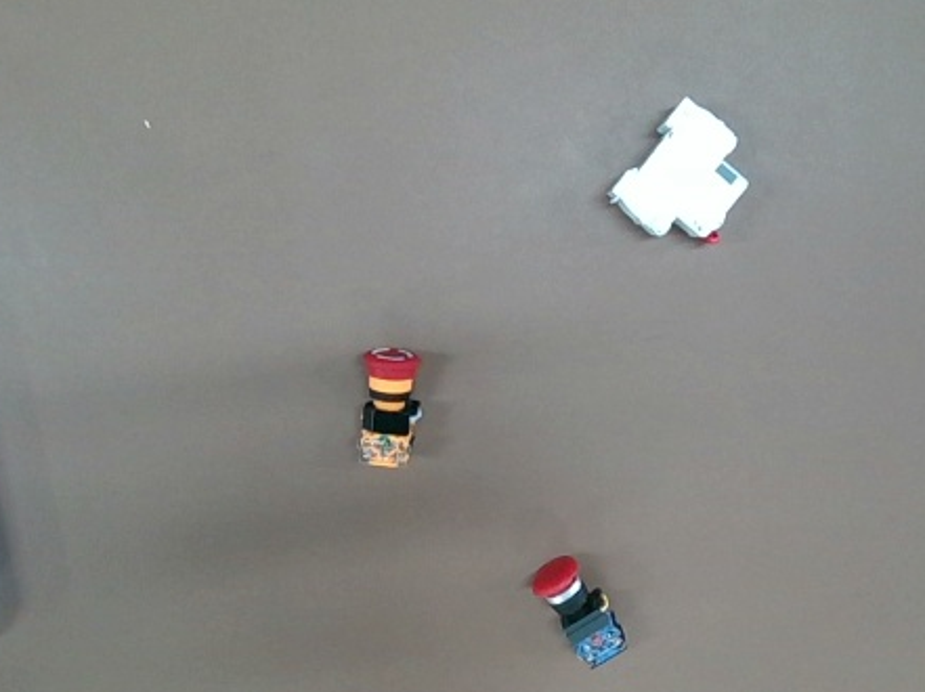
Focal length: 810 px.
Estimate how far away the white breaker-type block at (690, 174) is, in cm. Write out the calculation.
Real size ≈ 7.9 cm
Opposite edges: (647, 232), (726, 128)
Size in the image = √((726 - 647)² + (232 - 128)²) = 131 px
Distance from the camera = focal length · real size / size in the image = 810 · 7.9 / 131 = 48.8 cm
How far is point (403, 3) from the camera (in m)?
0.514
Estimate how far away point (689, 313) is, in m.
0.564
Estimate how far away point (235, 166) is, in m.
0.534
